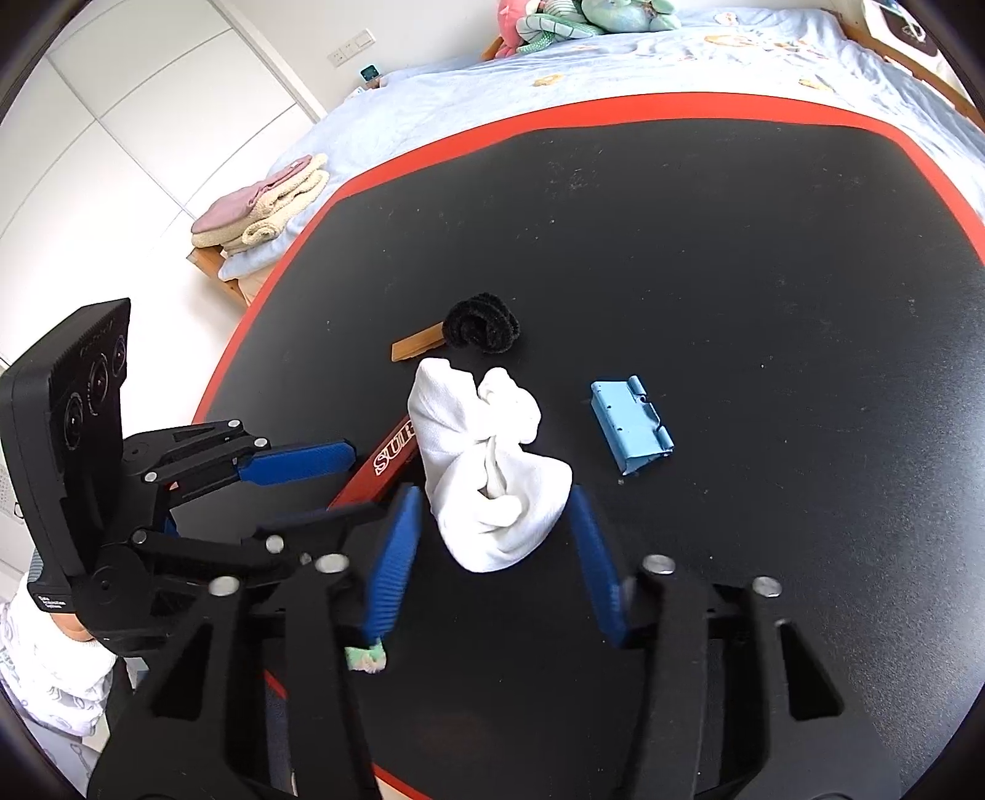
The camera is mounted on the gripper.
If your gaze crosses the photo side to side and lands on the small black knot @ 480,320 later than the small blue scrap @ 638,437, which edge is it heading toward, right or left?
left

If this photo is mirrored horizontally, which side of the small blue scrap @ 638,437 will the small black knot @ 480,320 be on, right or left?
right

